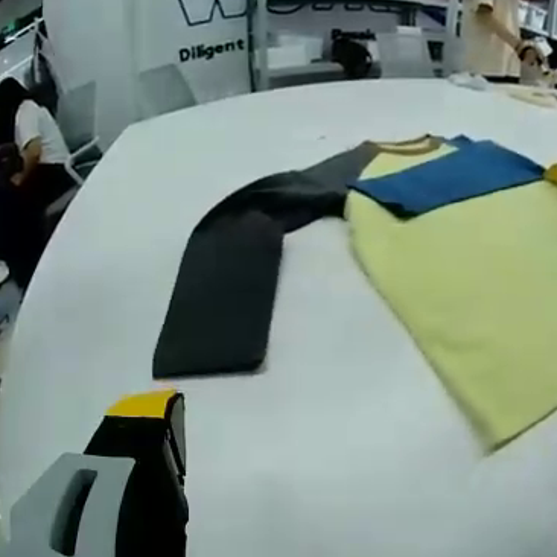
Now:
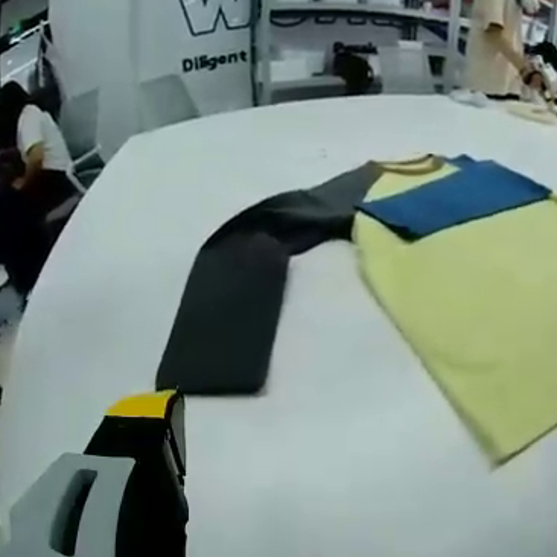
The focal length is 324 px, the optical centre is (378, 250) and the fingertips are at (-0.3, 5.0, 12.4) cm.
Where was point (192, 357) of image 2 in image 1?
[188, 340]
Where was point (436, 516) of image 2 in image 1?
[430, 506]
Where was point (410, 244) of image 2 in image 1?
[404, 222]
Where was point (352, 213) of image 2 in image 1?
[345, 192]
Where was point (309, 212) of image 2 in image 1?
[302, 191]
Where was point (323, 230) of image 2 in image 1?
[316, 208]
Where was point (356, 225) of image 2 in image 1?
[349, 204]
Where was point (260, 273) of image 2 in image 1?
[255, 251]
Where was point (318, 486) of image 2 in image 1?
[316, 470]
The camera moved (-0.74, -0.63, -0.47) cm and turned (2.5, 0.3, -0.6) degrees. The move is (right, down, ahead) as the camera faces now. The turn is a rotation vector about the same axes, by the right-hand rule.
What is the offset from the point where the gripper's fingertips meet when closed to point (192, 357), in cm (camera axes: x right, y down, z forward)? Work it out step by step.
Same point in image 1: (188, 340)
Lens distortion: too large to triangulate
Depth ≈ 20.2 cm
Right of the camera ≈ -13.8 cm
Down from the camera ≈ 7.9 cm
Offset = (right, down, depth) - fingertips = (-13.8, 7.9, 20.2) - (-0.3, 5.0, 12.4) = (-13.5, 2.9, 7.8) cm
Is that point where the fingertips would close? no
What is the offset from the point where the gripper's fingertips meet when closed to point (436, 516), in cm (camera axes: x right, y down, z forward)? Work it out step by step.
Same point in image 1: (430, 506)
Lens distortion: too large to triangulate
Depth ≈ 13.1 cm
Right of the camera ≈ 3.2 cm
Down from the camera ≈ 14.6 cm
Offset = (right, down, depth) - fingertips = (3.2, 14.6, 13.1) - (-0.3, 5.0, 12.4) = (3.5, 9.6, 0.7) cm
Is that point where the fingertips would close? no
